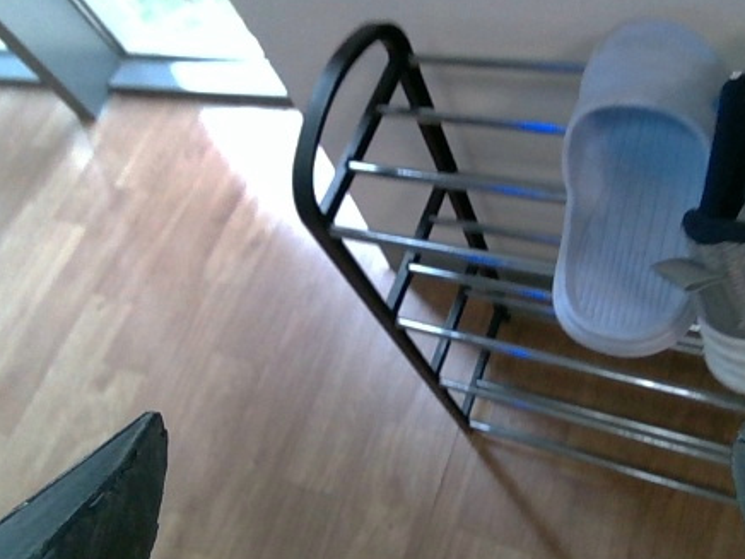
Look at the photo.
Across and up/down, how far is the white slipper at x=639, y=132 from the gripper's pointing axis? 0.139m to the right / 0.056m down
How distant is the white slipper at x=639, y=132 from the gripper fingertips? 0.361m
